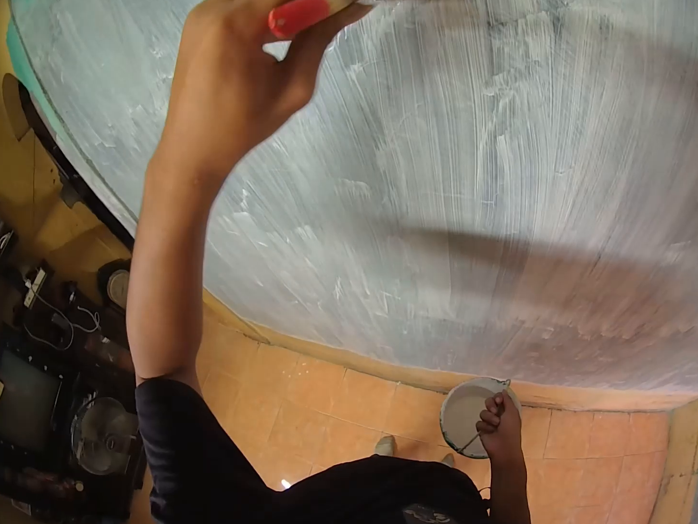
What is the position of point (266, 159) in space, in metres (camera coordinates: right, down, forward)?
(-0.131, -0.161, 0.436)

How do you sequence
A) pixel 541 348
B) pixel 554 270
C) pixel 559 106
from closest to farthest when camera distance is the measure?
pixel 559 106, pixel 554 270, pixel 541 348

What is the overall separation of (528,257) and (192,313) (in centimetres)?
46.8

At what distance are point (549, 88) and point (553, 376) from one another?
3.211 feet

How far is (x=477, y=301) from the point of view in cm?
57.7

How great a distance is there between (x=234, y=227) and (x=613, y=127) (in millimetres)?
720

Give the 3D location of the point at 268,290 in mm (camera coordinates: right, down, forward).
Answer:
(-259, 92, 928)

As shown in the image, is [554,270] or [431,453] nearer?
[554,270]

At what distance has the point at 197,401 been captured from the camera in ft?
0.81

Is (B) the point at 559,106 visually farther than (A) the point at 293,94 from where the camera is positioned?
Yes

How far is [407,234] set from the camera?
1.574 feet

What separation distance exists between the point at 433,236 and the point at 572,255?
23.5 centimetres

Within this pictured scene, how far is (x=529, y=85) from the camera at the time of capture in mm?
210

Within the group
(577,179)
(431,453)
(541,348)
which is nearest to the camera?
(577,179)

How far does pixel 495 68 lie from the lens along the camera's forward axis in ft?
0.70

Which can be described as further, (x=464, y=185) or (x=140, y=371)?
(x=464, y=185)

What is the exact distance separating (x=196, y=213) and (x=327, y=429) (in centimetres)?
155.7

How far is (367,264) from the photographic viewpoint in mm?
595

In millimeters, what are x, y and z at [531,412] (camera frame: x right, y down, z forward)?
(1015, 848, 1274)

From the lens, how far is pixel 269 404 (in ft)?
5.05

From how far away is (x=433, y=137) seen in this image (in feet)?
1.02

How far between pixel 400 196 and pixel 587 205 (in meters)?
0.27

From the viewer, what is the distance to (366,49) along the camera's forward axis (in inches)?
9.60
